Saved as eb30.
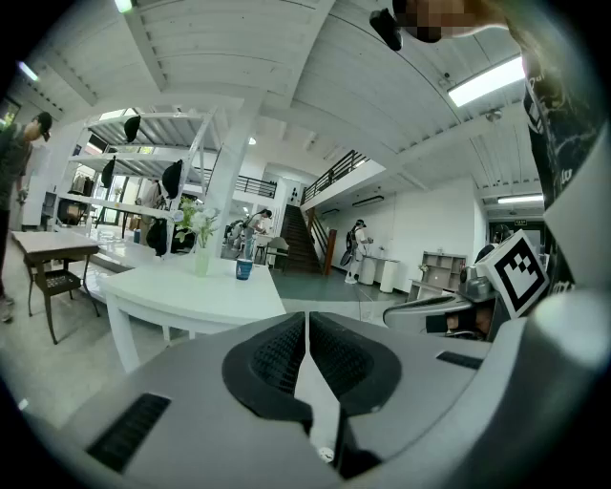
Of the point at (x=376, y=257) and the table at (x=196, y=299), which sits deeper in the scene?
the point at (x=376, y=257)
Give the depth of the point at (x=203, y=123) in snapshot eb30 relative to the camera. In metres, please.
~0.81 metres
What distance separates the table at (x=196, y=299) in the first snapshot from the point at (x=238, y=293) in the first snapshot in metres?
~0.15 metres
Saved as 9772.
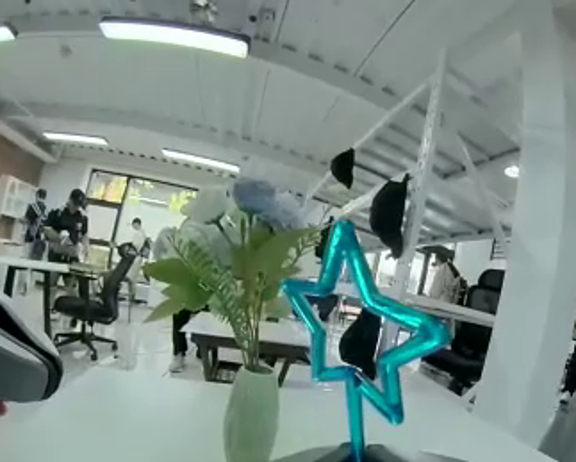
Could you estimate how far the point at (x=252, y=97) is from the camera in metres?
~3.23 metres
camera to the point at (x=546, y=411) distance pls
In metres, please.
~0.54 metres
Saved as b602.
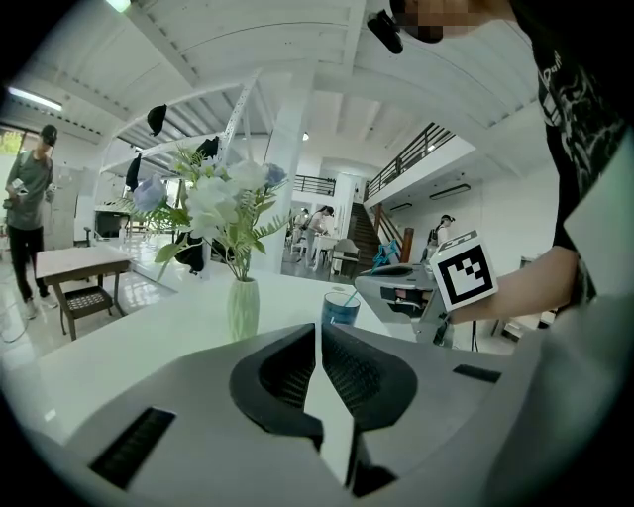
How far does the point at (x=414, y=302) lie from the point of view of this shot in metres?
~0.17 metres
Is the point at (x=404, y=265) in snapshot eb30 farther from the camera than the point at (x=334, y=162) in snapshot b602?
no
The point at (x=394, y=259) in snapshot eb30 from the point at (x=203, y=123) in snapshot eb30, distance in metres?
~4.19 metres
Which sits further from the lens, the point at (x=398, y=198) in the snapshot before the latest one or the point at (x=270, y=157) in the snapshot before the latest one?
the point at (x=270, y=157) in the snapshot before the latest one
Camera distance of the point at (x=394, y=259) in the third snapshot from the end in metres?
~3.32 metres
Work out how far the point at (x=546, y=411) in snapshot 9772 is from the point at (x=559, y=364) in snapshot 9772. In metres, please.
~0.19 metres
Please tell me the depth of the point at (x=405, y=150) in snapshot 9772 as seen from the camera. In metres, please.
~1.47 metres
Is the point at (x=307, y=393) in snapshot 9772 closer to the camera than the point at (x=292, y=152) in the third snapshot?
yes
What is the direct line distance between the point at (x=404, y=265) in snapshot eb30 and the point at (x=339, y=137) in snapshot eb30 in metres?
~3.08 metres
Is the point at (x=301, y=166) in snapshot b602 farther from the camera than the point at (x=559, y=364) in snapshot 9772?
yes
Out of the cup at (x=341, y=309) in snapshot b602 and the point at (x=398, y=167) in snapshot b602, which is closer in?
the cup at (x=341, y=309) in snapshot b602
